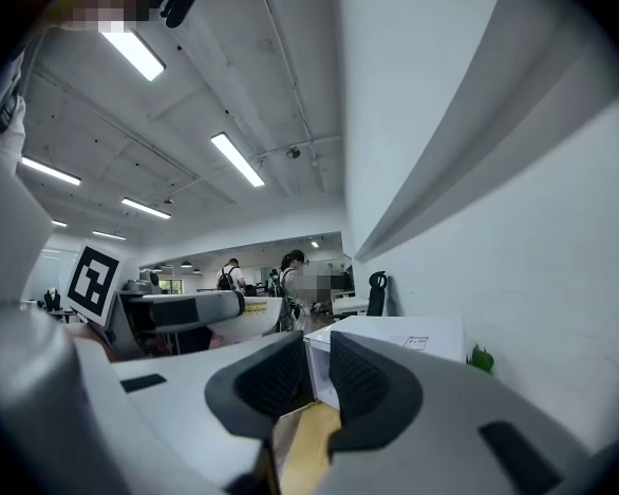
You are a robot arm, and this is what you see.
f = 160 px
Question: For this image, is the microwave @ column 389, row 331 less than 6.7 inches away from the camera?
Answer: Nope.

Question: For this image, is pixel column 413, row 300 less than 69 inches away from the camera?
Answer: Yep.

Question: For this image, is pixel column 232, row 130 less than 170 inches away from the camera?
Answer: Yep.

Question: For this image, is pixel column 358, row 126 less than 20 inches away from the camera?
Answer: Nope.

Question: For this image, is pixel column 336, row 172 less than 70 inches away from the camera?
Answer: Nope.

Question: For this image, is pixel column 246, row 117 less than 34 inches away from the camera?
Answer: Nope.

